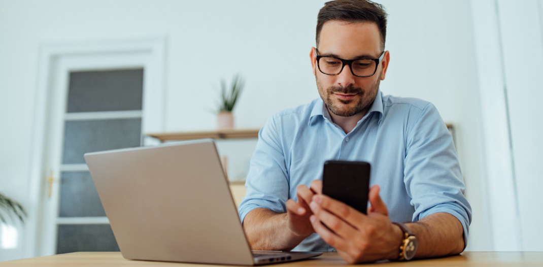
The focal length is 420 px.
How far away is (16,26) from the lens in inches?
144

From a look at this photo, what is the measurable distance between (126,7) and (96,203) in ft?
5.35

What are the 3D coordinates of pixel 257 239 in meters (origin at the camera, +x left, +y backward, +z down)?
(0.04, -1.09, 0.27)

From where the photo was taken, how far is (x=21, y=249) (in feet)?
10.8

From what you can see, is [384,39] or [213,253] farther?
[384,39]

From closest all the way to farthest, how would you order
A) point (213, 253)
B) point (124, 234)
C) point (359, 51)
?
point (213, 253)
point (124, 234)
point (359, 51)

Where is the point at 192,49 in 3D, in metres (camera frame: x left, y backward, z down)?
(0.64, -3.41, -0.67)

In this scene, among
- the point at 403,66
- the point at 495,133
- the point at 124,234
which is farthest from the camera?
the point at 403,66

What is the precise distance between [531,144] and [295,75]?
1.68m

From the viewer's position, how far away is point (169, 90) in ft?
11.1

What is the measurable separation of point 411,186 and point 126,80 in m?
2.89

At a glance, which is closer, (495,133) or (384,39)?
(384,39)

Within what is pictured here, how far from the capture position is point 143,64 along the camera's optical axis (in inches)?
137

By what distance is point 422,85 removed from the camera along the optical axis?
3.02 meters

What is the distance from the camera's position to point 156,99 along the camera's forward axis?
11.0ft

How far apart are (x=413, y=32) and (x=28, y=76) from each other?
3115 mm

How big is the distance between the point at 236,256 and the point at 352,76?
707 millimetres

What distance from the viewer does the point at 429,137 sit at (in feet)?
3.97

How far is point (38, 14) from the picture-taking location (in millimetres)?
3654

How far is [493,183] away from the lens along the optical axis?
2.43m

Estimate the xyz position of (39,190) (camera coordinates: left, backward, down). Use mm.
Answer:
(1851, -3389, 452)

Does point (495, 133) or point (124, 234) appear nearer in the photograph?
point (124, 234)

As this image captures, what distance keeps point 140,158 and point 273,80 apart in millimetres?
2536
